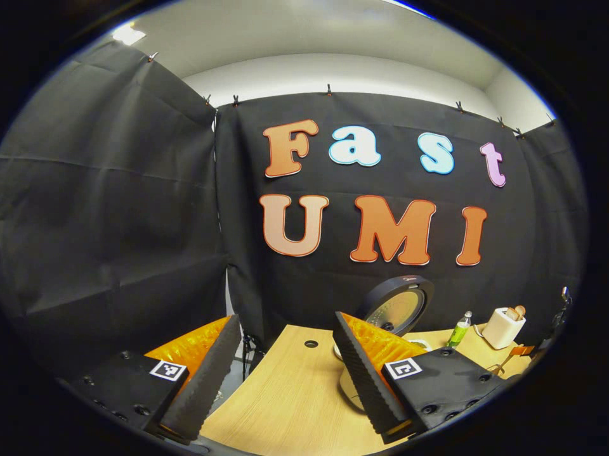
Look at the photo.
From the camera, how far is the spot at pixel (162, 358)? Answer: Around 6.8 cm
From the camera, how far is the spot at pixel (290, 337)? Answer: Around 78.3 cm
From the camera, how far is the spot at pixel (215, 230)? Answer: Around 96.4 cm
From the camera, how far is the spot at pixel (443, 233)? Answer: Around 76.7 cm
